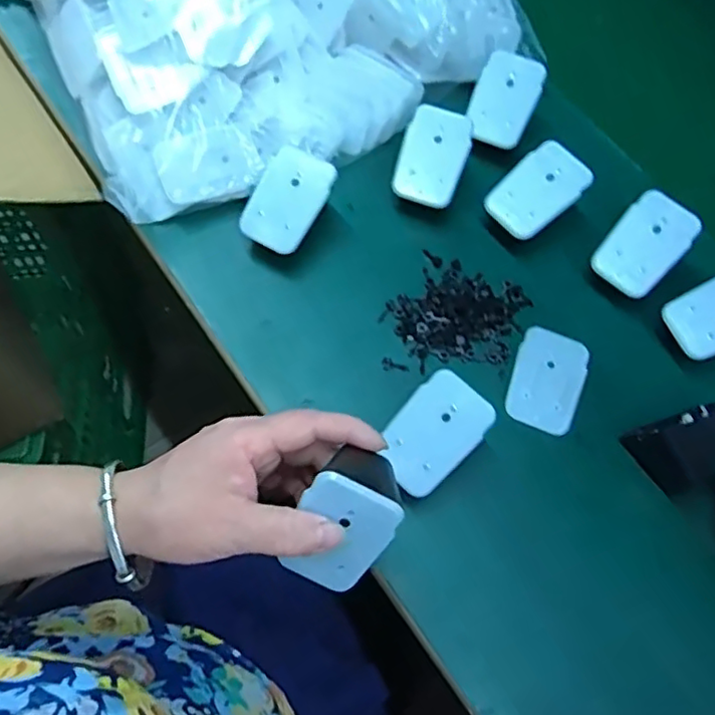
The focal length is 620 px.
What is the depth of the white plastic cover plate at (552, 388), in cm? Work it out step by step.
Edge pixels: (562, 335), (531, 427)
Real size ≈ 6.5 cm
Size in the image = √((562 - 531)² + (427 - 335)²) = 97 px
Distance from the camera = focal length · real size / size in the image = 620 · 6.5 / 97 = 41.5 cm
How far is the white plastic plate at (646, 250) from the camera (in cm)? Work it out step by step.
Edge pixels: (677, 202), (612, 287)
Real size ≈ 7.3 cm
Size in the image = √((677 - 612)² + (287 - 202)²) = 107 px
Distance from the camera = focal length · real size / size in the image = 620 · 7.3 / 107 = 42.3 cm
